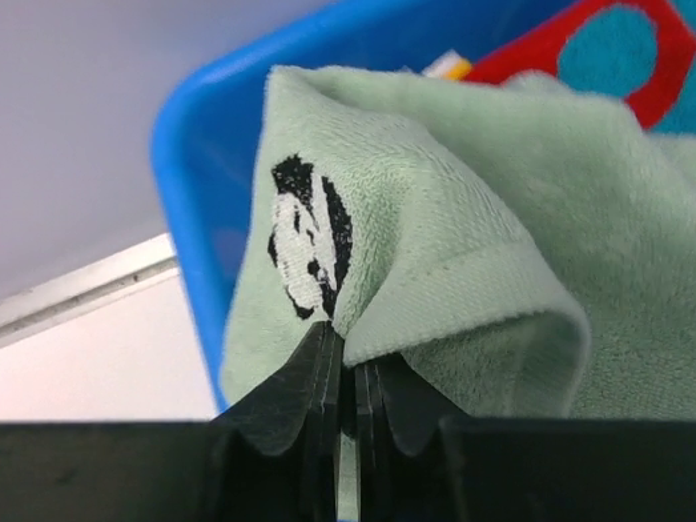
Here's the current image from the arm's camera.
Say the depth of the spot at (391, 149). I need it in centimeters. Roughly is fine. Don't use digits. Answer: Twelve centimetres.
Can you tell how far the spot at (226, 357) is from the camera (centimeters)? Roughly is fine. Don't use digits. Answer: Eighteen centimetres.
Camera distance of the spot at (141, 292) (centimeters)? Roughly is fine. Don't use digits. Answer: Thirty-eight centimetres.
